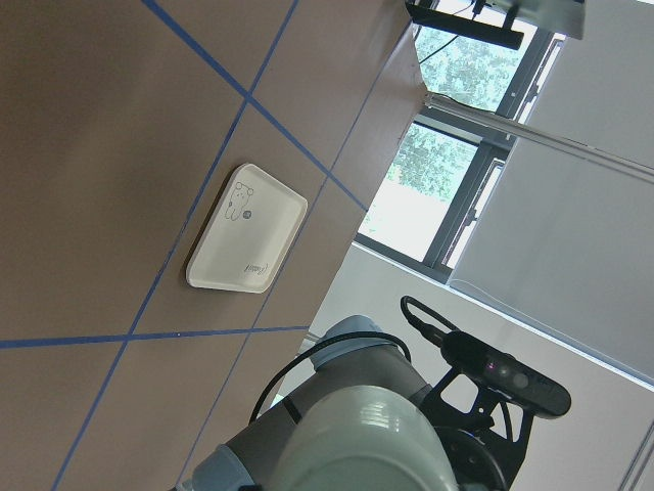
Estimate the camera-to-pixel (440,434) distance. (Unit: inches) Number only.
11.8
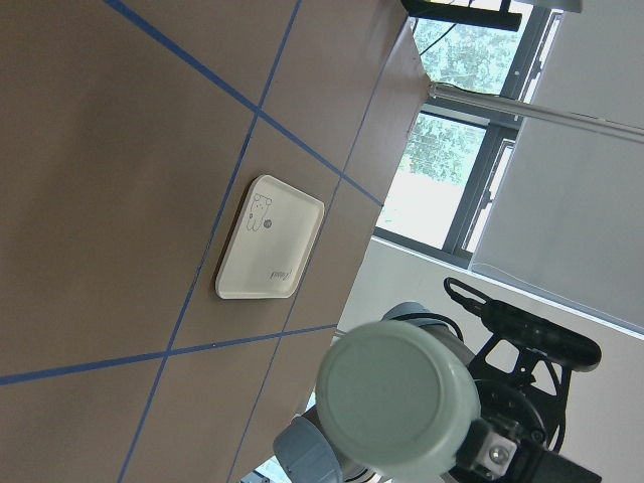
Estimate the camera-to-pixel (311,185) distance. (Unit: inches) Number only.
37.6
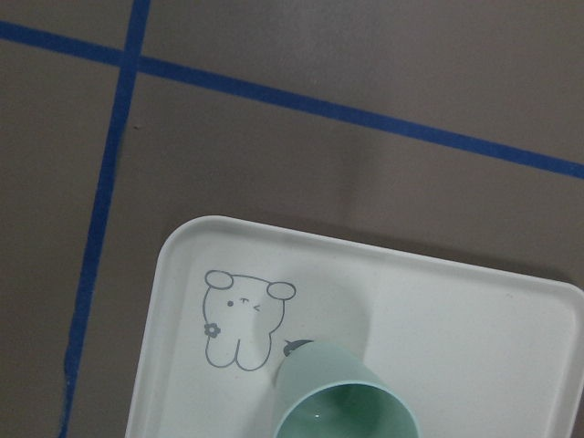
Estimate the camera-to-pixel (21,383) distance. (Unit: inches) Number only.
11.4
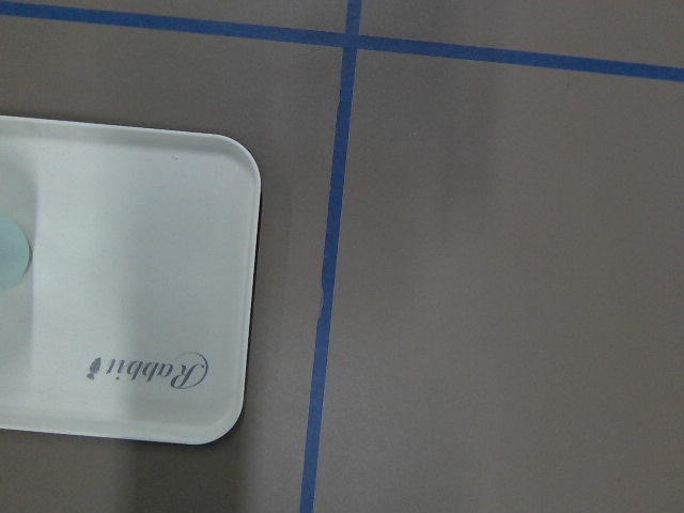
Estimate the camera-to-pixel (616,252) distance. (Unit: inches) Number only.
14.8
